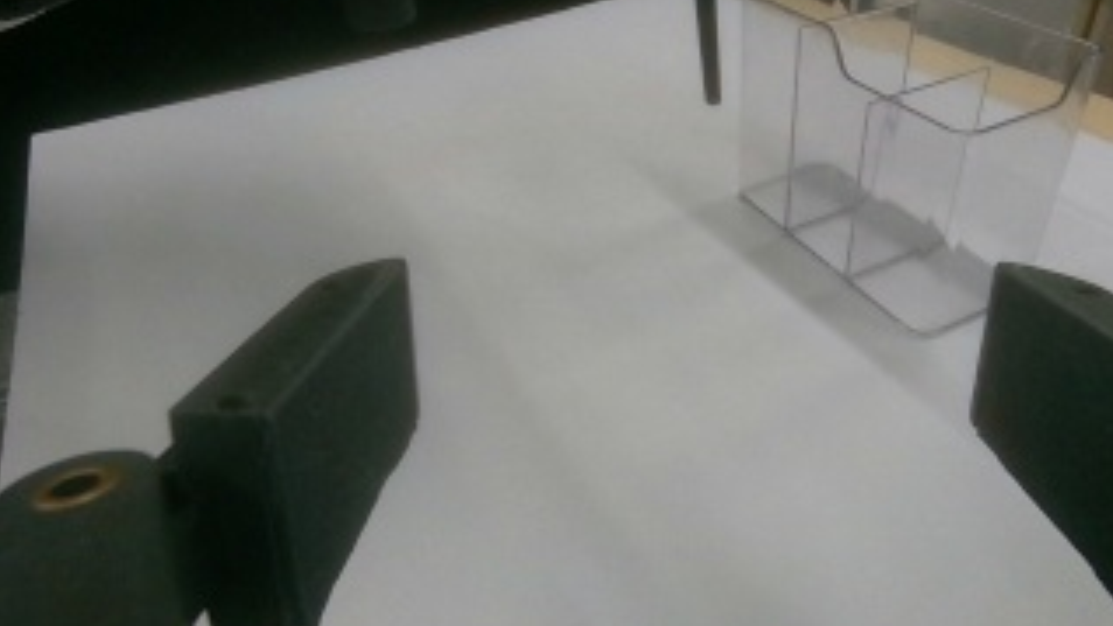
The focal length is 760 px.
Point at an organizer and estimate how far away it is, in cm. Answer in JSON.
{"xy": [908, 152], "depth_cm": 25.4}
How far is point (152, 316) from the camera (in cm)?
31.9
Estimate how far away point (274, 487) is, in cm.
6.6
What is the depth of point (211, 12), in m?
0.97
